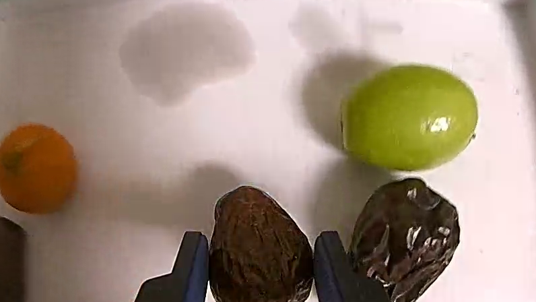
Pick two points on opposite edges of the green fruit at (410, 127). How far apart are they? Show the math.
Real size: about 3.6 cm
Edges: (410, 64), (410, 171)
Size in pixels = 171 - 64 = 107 px
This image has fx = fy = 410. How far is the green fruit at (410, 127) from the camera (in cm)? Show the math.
Distance from the camera = focal length * real size / size in pixels = 410 * 3.6 / 107 = 13.8 cm
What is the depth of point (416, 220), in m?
0.119
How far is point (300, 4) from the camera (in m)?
0.178
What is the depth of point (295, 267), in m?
0.117
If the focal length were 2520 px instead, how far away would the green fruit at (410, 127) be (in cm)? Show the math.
Distance from the camera = focal length * real size / size in pixels = 2520 * 3.6 / 107 = 84.8 cm
